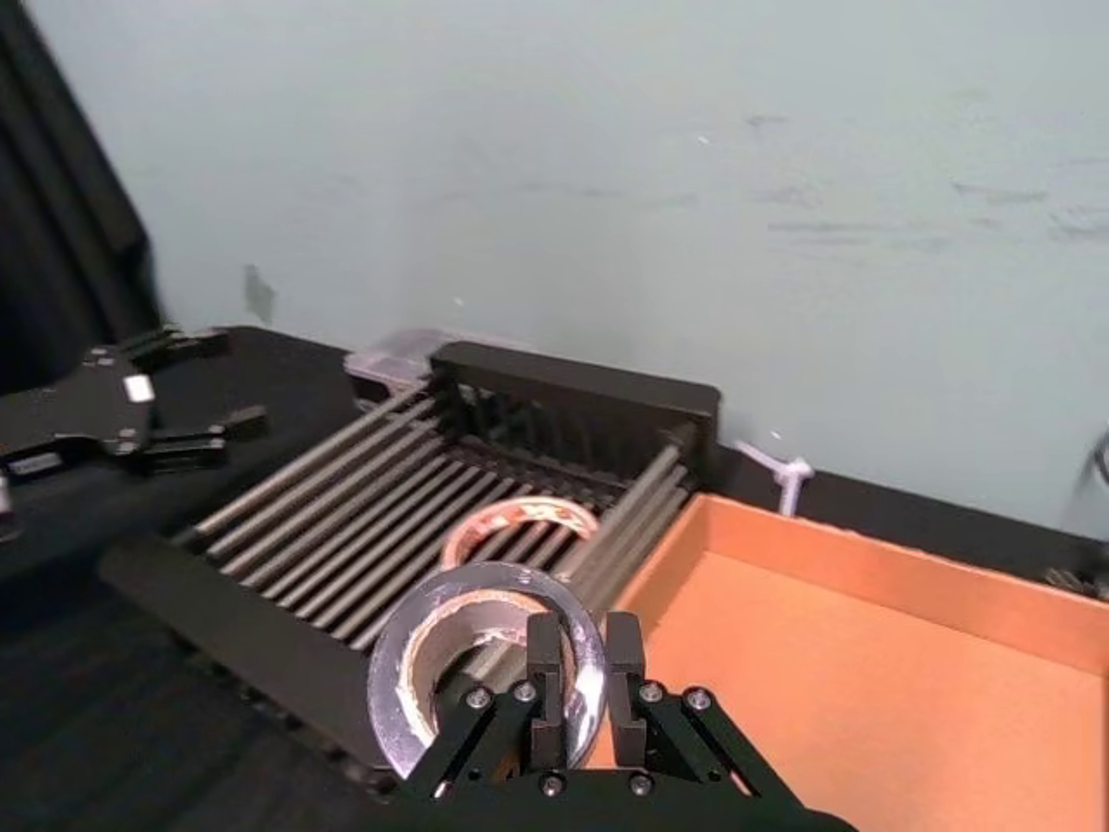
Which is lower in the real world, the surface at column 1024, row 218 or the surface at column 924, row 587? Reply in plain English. It's the surface at column 924, row 587.
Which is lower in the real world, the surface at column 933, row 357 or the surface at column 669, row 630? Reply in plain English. The surface at column 669, row 630 is lower.
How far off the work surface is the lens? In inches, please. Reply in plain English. The camera is at 10.9 in.
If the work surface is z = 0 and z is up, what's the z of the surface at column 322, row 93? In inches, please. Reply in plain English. Its height is 10.0 in.
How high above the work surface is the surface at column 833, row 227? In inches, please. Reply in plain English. Its height is 6.3 in.
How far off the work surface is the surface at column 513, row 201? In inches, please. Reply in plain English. It's 6.6 in up.
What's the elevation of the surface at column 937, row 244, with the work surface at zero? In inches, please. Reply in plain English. Its height is 6.0 in.
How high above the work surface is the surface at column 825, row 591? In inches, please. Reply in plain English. It's 0.0 in up.
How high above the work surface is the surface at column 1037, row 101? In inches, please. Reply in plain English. Its height is 8.7 in.
